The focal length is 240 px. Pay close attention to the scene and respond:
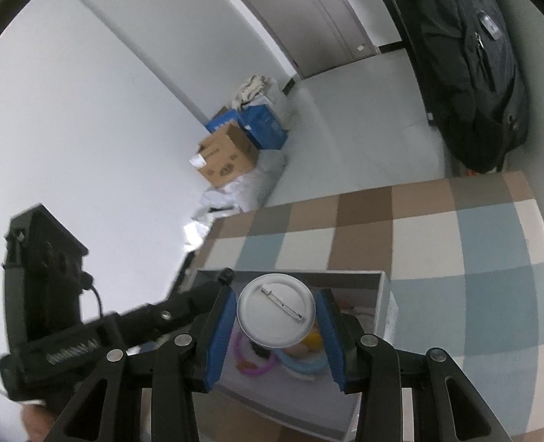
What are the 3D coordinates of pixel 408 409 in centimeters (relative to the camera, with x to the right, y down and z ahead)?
(9.0, 12.4, 10.0)

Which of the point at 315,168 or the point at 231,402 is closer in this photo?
the point at 231,402

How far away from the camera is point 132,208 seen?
928mm

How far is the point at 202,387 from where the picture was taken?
0.194ft

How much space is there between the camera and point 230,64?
1496mm

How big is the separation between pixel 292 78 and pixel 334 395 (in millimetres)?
2627

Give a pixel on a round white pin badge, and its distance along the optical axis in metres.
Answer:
[277, 312], 0.116 metres

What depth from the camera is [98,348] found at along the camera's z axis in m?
0.069

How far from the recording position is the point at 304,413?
137 millimetres

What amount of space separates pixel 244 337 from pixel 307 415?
103 mm

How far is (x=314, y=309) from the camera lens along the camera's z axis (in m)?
0.115

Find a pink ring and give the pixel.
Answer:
(251, 371)

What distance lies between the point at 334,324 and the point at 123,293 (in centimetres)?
105.0

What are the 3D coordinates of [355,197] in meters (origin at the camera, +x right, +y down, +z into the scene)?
(0.092, -0.027, 0.251)

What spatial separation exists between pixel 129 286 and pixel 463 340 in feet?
3.604

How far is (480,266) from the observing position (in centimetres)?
12.6

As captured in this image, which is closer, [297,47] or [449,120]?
[449,120]

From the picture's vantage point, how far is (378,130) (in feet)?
3.237

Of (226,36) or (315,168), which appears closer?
(315,168)

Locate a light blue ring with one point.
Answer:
(302,366)
